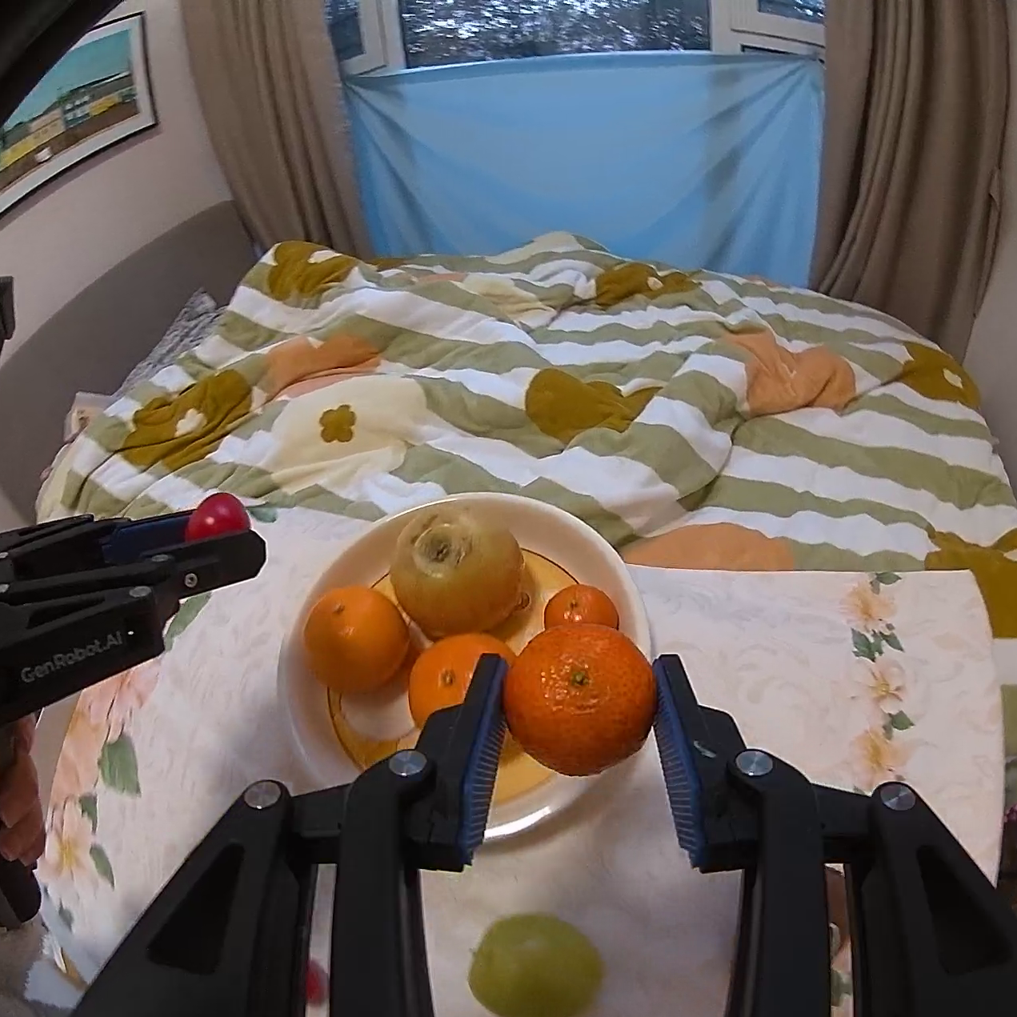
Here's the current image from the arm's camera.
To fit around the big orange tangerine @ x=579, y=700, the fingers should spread 0.032 metres.
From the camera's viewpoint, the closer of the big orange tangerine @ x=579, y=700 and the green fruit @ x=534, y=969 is the big orange tangerine.
